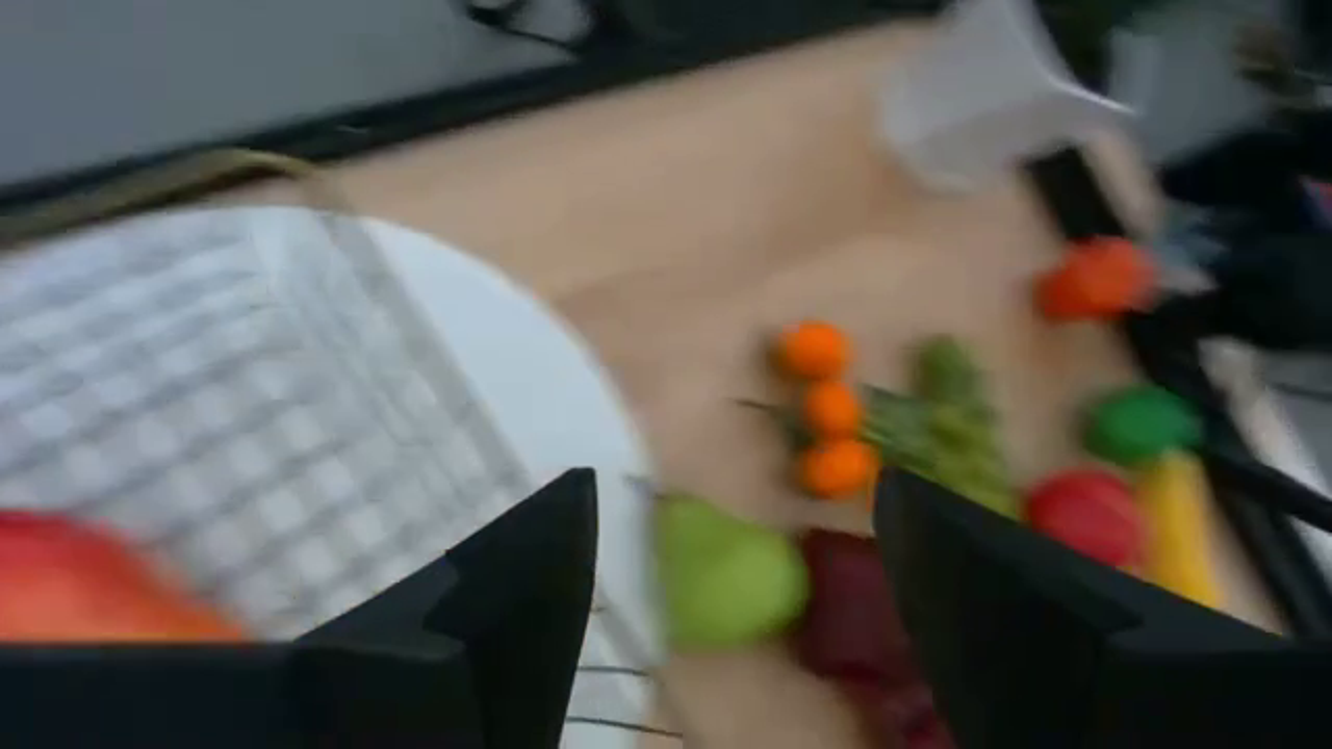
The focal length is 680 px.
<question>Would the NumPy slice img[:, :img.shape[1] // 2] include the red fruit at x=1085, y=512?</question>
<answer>no</answer>
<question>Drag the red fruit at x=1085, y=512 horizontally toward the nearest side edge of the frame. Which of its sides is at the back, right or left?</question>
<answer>left</answer>
